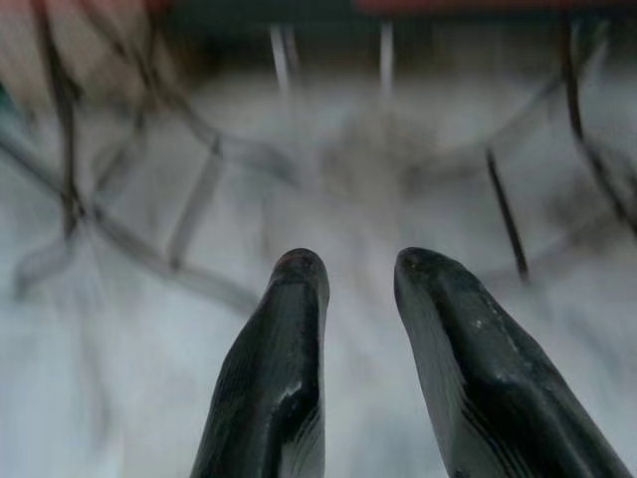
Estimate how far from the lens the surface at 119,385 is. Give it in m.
0.830 m
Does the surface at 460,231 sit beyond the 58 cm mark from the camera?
Yes
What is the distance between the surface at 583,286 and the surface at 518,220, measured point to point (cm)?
21.4 cm
